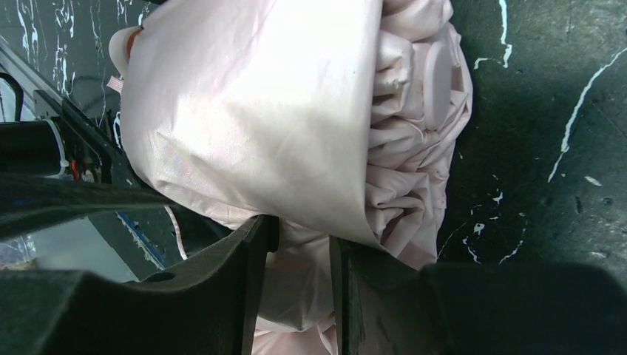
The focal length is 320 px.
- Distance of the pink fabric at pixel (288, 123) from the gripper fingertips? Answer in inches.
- 2.9in.
